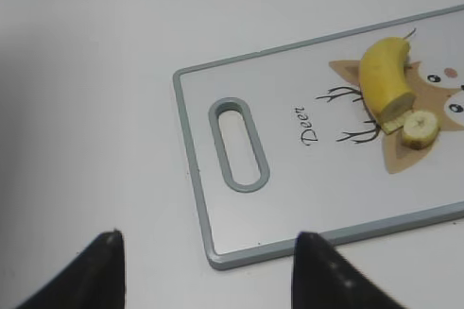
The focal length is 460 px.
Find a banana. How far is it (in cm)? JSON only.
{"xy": [421, 125], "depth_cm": 38.2}
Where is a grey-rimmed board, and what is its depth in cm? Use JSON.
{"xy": [330, 185], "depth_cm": 37.0}
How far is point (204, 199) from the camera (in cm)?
37.8
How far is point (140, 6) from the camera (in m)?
0.56
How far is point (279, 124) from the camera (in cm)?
41.5
